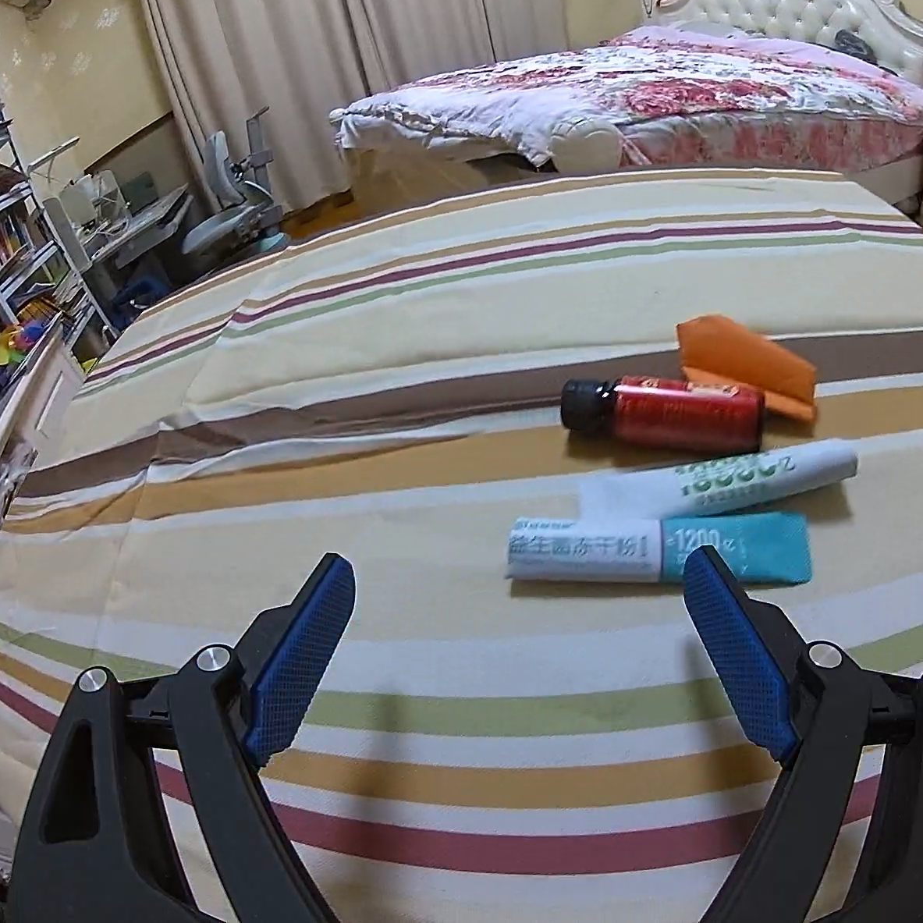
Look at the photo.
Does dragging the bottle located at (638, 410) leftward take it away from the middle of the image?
no

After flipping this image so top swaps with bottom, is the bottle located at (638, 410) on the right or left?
right

